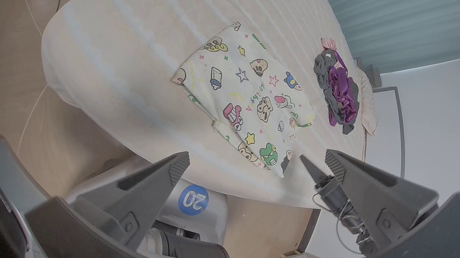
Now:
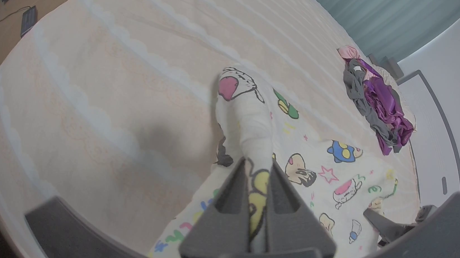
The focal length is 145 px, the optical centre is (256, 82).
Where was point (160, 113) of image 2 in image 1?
[217, 32]
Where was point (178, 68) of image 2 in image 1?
[225, 16]
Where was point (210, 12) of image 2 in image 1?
out of view
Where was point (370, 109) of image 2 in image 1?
[328, 86]
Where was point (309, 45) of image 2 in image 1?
[296, 27]
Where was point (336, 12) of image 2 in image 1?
[340, 10]
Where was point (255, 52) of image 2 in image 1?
[261, 20]
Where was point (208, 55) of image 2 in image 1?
[238, 14]
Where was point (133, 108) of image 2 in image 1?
[206, 26]
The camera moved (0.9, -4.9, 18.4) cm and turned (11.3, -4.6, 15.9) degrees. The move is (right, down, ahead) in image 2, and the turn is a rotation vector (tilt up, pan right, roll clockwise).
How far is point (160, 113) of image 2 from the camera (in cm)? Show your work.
Same point in image 1: (217, 32)
Lens distortion: too large to triangulate
Estimated depth ≈ 10.7 cm
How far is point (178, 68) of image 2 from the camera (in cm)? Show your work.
Same point in image 1: (225, 16)
Lens distortion: too large to triangulate
Estimated depth ≈ 13.8 cm
